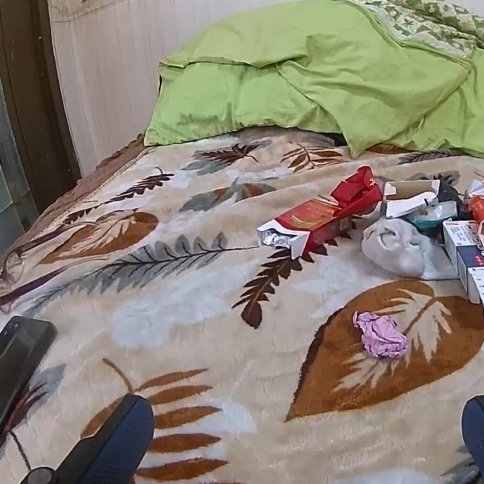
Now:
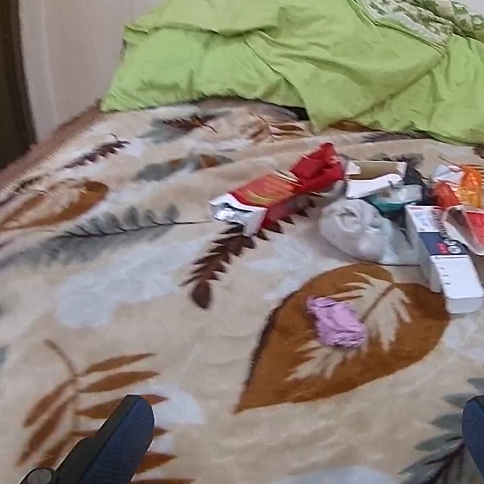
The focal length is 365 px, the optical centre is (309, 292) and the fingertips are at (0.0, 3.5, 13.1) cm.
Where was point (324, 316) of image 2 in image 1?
[369, 330]
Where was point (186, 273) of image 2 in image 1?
[237, 295]
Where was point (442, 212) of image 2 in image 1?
[477, 226]
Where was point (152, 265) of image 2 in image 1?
[204, 290]
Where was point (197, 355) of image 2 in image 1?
[249, 370]
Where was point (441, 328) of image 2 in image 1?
[481, 337]
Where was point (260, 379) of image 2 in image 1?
[309, 390]
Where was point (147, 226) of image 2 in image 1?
[197, 253]
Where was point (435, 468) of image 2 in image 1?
[475, 469]
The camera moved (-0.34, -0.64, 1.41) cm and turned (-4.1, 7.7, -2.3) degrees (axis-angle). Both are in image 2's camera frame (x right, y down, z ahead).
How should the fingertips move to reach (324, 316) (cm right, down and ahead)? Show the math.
Same point in image 1: (369, 330)
Lens distortion: small
Without the rotation = (369, 330) rotated by (4.1, -7.7, 2.3) degrees = (318, 305)
Disparity in y = 305 - 316 = -11 px
Pixels from centre = 305 - 292 = 13 px
Depth = (focal length · move down - pixels from centre · move ahead) / disparity = (365 · (-0.64) - 13 · 1.41) / (-11) = (-233.6 - 18.33) / (-11) = -251.93 / (-11) = 22.9 cm
Right of the camera = (x - centre x) · depth / focal length = (324 - 309) · 22.9 / 365 = 0.9 cm
Down from the camera = (y - centre y) · depth / focal length = (316 - 292) · 22.9 / 365 = 1.5 cm
Offset = (right, down, depth) - fingertips = (0.9, 1.5, 22.9) - (0.0, 3.5, 13.1) = (0.9, -2.0, 9.8) cm
Between the fingers? no
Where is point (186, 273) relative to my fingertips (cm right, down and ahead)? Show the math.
Same point in image 1: (237, 295)
Lens distortion: small
Without the rotation = (237, 295) rotated by (4.1, -7.7, 2.3) degrees = (185, 264)
Disparity in y = 264 - 273 = -9 px, too small to triangulate
Depth by eye ≈ 27.5 cm
Right of the camera ≈ -9.6 cm
Down from the camera ≈ -1.5 cm
Offset = (right, down, depth) - fingertips = (-9.6, -1.5, 27.5) - (0.0, 3.5, 13.1) = (-9.6, -5.0, 14.4) cm
Between the fingers? no
